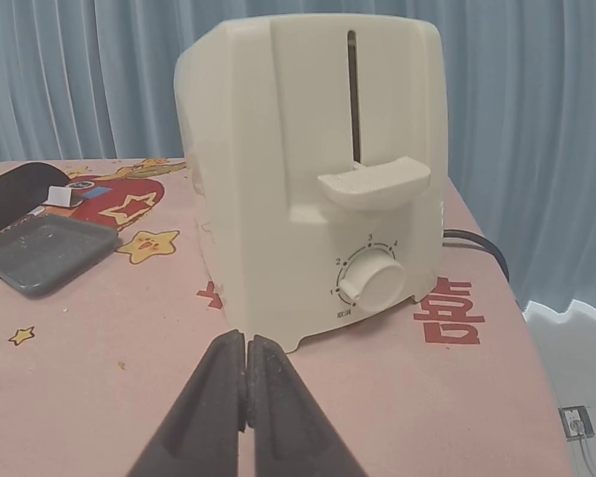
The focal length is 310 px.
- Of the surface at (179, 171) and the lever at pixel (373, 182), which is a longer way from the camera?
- The surface at (179, 171)
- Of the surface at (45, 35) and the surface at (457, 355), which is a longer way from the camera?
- The surface at (45, 35)
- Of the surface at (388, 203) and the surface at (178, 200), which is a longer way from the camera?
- The surface at (178, 200)
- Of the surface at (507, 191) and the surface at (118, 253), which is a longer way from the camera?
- The surface at (507, 191)
